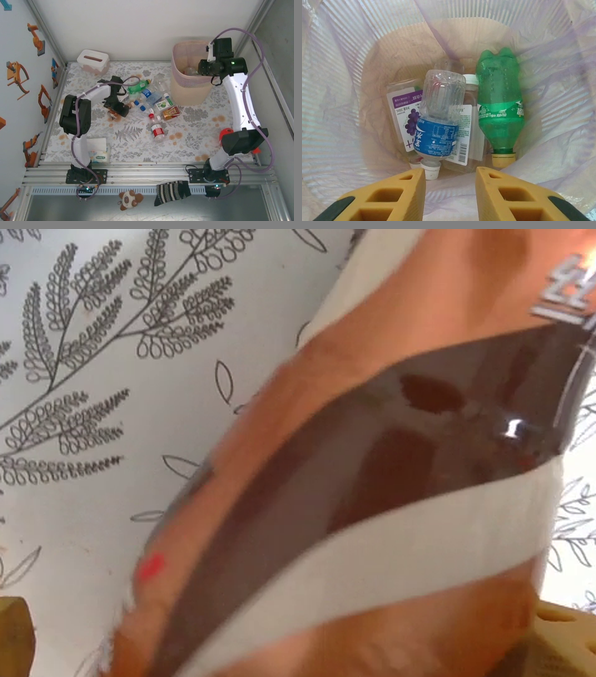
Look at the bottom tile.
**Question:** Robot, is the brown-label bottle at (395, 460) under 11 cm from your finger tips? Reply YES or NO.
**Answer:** YES.

